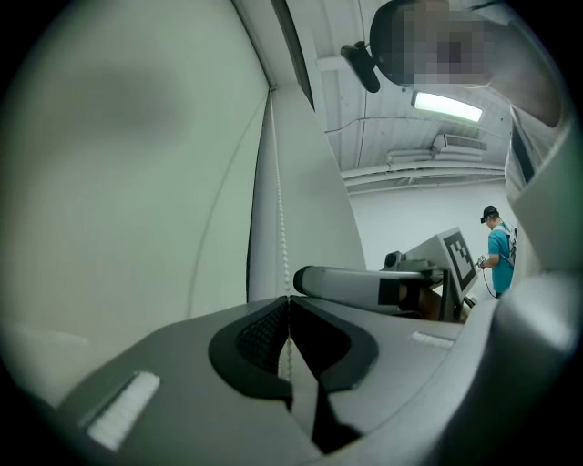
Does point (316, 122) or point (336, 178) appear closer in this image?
point (336, 178)

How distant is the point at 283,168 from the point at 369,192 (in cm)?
212.7

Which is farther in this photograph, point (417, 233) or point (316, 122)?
point (417, 233)

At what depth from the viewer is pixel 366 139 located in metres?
1.476

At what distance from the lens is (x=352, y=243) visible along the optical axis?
0.239m

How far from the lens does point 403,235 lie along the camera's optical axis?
165.6 centimetres

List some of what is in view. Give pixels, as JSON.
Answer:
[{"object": "bead chain", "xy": [281, 218]}]

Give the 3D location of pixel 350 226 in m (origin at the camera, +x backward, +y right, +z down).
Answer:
(-0.252, 0.118, -0.012)

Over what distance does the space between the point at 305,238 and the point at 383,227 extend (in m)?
2.006

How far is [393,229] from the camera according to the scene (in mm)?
1715

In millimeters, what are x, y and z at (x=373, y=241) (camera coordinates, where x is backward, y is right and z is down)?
(-1746, 1172, 133)

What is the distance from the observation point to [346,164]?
6.245 ft

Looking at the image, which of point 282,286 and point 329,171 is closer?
point 282,286

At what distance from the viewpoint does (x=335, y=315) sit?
7.1 centimetres

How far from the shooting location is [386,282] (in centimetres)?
8.8

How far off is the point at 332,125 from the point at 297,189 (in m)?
1.620

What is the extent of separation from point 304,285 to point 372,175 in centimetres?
206.2

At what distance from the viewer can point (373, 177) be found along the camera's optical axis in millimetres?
1634
